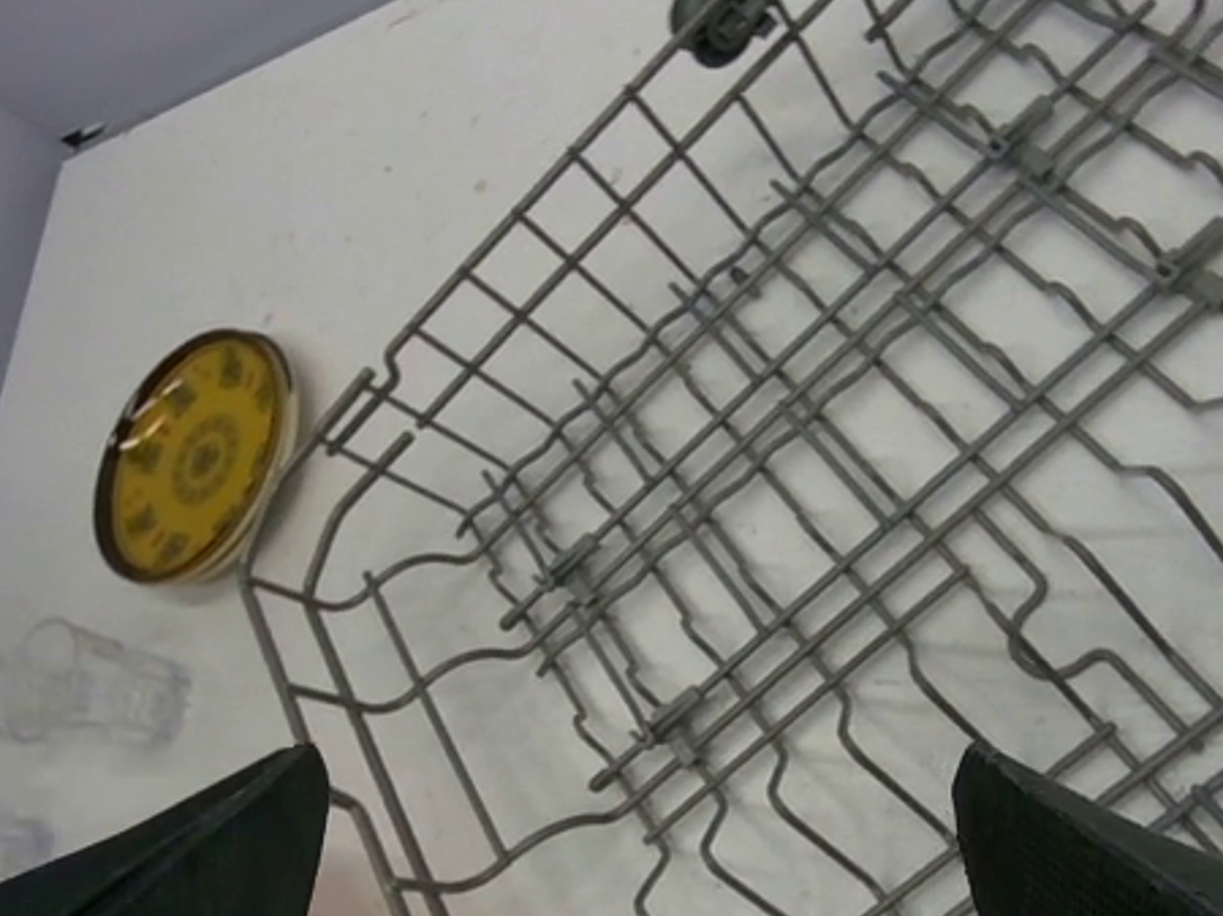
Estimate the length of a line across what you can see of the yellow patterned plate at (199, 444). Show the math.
Physical size ≈ 15.1 cm
Edge pixels: (132, 580), (255, 335)
Size in pixels = √((255 − 132)² + (580 − 335)²) = 274 px
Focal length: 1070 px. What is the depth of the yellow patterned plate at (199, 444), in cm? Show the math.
Depth = focal length × physical size ÷ size in pixels = 1070 × 15.1 ÷ 274 = 59.0 cm
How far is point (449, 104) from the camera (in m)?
0.58
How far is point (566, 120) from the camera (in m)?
0.53
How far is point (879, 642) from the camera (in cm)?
36.5
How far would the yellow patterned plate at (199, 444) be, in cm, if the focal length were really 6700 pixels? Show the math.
Depth = focal length × physical size ÷ size in pixels = 6700 × 15.1 ÷ 274 = 369.2 cm
